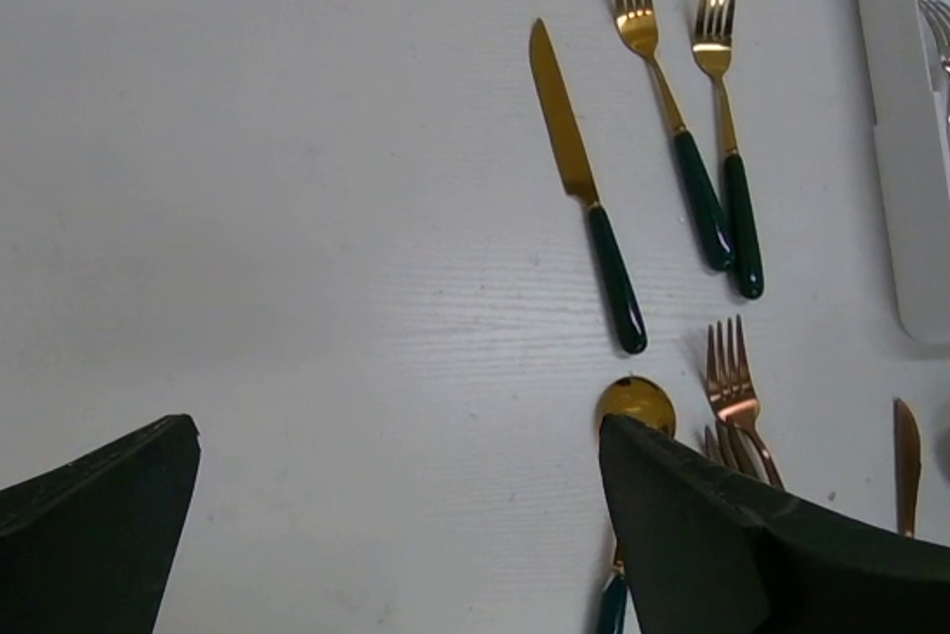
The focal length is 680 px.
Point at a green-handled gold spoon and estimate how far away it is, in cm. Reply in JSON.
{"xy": [641, 398], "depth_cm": 35.9}
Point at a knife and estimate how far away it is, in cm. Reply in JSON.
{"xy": [907, 436], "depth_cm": 38.0}
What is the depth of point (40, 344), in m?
0.327
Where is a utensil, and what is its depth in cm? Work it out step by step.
Location: (572, 158)
Opposite edges: (531, 37), (637, 351)
Span in pixels = √((637 - 531)² + (351 - 37)²) = 331 px
True span ≈ 18.7 cm
Depth = focal length × true span / span in pixels = 680 × 18.7 / 331 = 38.4 cm
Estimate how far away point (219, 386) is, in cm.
33.5
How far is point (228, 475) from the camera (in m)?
0.329
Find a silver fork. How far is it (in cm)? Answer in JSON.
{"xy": [942, 25], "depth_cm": 40.9}
